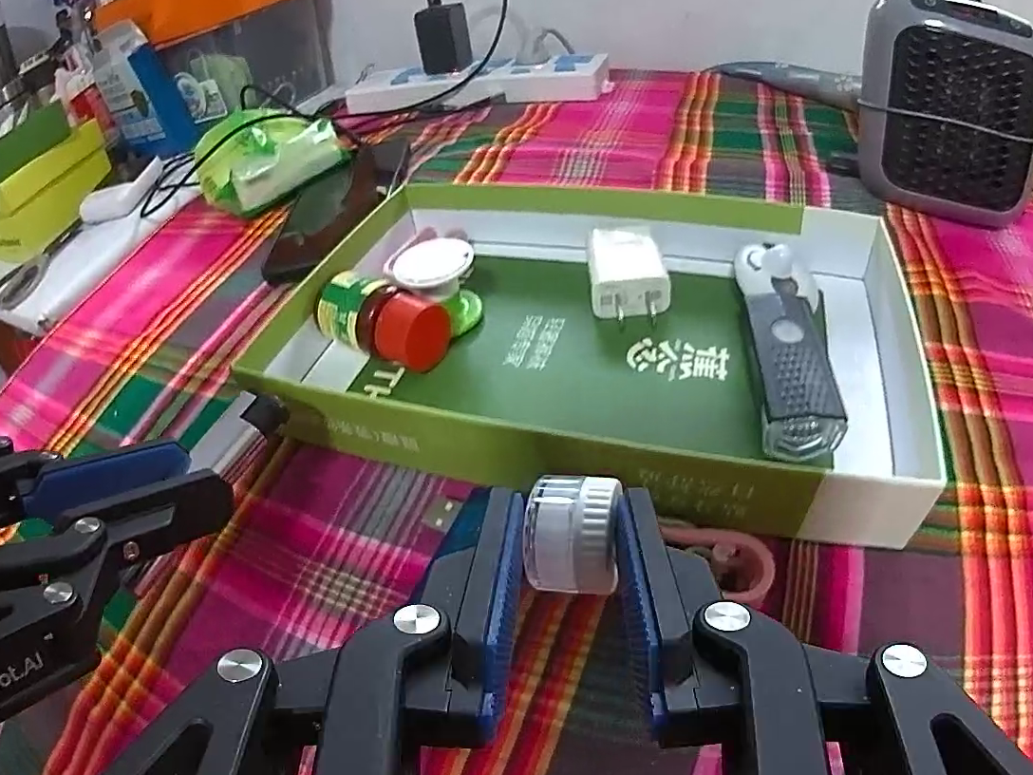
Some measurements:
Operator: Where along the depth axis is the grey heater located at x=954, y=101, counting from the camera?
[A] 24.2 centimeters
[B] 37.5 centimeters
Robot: A
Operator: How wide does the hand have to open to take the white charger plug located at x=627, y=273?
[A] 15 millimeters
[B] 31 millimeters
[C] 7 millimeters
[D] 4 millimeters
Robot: B
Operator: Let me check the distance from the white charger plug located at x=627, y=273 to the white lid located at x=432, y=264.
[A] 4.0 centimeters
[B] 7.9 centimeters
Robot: B
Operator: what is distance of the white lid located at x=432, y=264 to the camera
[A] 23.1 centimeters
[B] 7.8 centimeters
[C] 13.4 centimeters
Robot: A
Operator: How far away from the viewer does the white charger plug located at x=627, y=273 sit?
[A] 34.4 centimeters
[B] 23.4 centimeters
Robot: B
